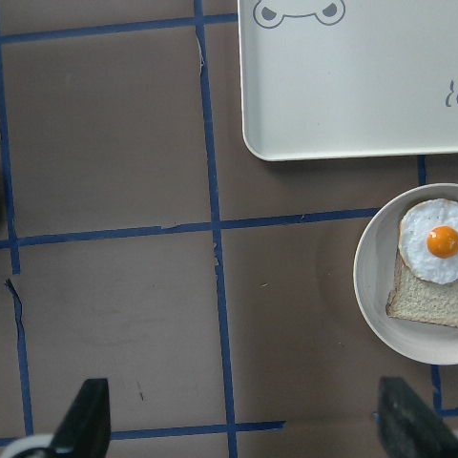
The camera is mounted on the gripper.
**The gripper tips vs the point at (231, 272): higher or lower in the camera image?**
The gripper tips are lower in the camera image.

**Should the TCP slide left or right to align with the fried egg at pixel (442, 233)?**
The answer is right.

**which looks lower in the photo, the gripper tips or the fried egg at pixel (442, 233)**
In the photo, the gripper tips appear lower than the fried egg at pixel (442, 233).

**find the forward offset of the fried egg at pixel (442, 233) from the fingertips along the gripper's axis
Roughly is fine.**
The fried egg at pixel (442, 233): 32 centimeters.

